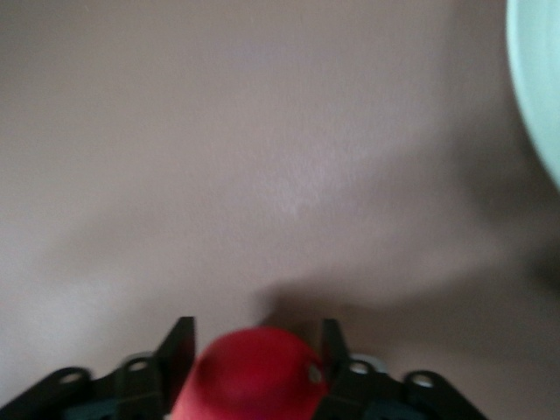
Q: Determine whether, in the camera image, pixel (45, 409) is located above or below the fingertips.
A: below
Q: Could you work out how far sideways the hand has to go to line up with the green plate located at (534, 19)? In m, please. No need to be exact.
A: 0.10 m to the right
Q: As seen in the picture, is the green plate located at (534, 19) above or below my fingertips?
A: above
